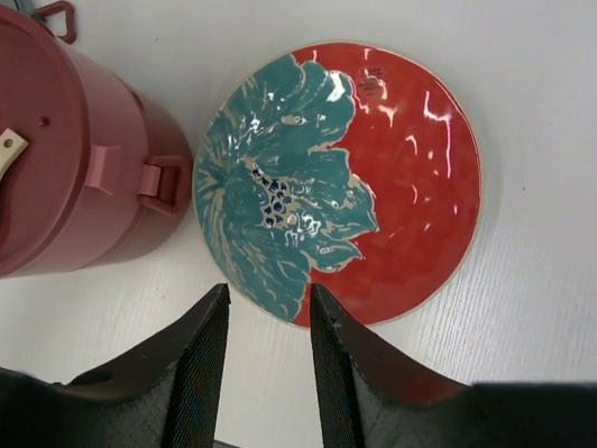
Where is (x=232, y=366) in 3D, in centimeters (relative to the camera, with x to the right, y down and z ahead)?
(-5.5, 11.8, 36.1)

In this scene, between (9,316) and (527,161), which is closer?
(527,161)

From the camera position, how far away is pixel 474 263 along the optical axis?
1.105 feet

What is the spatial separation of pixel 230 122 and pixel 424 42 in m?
0.16

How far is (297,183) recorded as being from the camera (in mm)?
346

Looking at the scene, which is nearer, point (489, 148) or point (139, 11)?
point (489, 148)

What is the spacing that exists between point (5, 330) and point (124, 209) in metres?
0.25

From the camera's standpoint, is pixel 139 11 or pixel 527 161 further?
pixel 139 11

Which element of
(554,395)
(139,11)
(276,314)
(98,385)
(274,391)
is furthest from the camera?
(139,11)

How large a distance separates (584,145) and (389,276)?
0.559 feet

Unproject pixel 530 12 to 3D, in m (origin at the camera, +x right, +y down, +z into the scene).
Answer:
(0.173, -0.157, 0.335)

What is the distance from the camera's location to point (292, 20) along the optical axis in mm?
361

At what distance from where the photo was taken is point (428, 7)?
34.6 centimetres

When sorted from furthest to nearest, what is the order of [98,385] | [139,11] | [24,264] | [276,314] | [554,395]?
[139,11] → [276,314] → [24,264] → [98,385] → [554,395]

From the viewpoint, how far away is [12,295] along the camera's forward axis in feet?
1.29

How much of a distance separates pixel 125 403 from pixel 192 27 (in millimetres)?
382

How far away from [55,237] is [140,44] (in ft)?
0.77

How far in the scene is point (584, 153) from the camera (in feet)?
1.08

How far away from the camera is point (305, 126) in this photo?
0.34m

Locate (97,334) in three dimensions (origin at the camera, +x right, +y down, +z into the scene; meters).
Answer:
(-0.179, 0.098, 0.379)

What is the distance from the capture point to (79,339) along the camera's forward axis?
381 mm

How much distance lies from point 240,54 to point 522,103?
22.3 cm

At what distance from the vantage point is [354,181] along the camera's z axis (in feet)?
1.12
